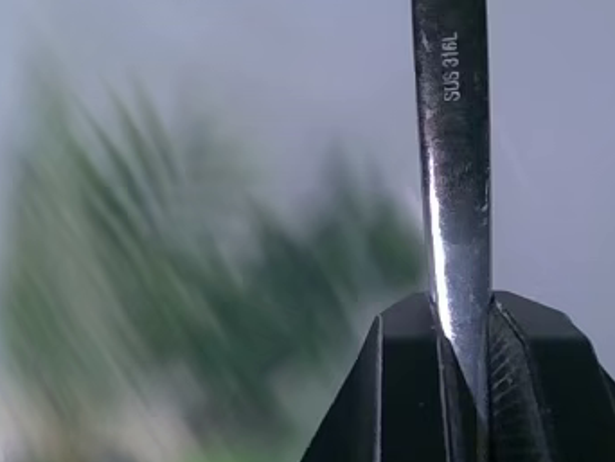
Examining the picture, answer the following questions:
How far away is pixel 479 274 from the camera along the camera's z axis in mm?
97

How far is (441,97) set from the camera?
0.102 meters

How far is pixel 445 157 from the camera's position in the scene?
10.1cm

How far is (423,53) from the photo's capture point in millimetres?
105

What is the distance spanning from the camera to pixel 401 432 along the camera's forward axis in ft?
0.217

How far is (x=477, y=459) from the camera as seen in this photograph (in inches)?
2.90

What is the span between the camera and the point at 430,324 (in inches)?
3.37

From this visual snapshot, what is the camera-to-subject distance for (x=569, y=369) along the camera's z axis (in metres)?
0.071

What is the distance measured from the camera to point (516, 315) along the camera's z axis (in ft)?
0.279
